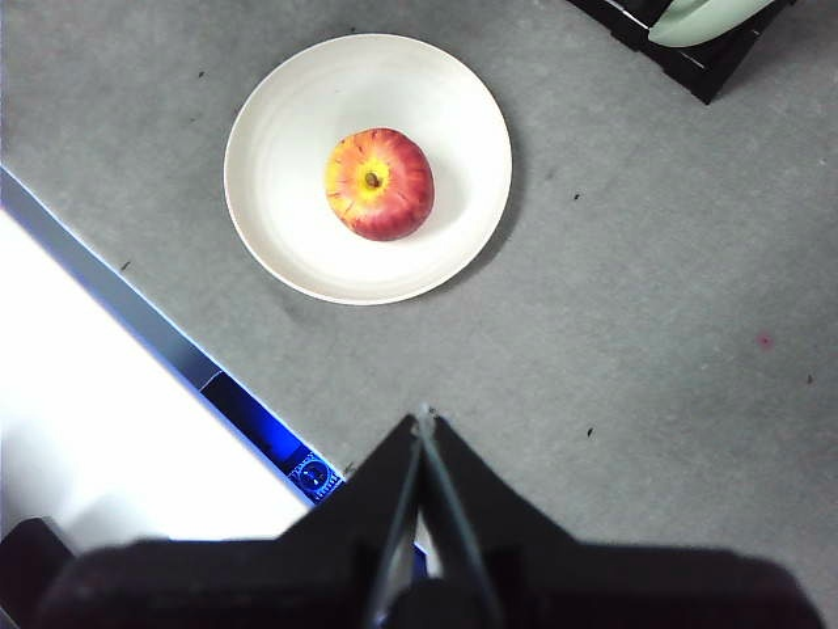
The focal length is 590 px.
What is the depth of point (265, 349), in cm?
41.1
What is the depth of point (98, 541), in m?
0.38
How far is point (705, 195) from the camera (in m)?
0.42
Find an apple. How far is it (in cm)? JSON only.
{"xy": [377, 182], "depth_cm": 37.2}
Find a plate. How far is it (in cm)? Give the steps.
Position in the image: (290, 125)
Edges: (224, 169), (511, 169)
Apparent size = 511 - 224 = 287 px
True size ≈ 20.0 cm
Distance = focal length × true size / apparent size = 590 × 20.0 / 287 = 41.1 cm
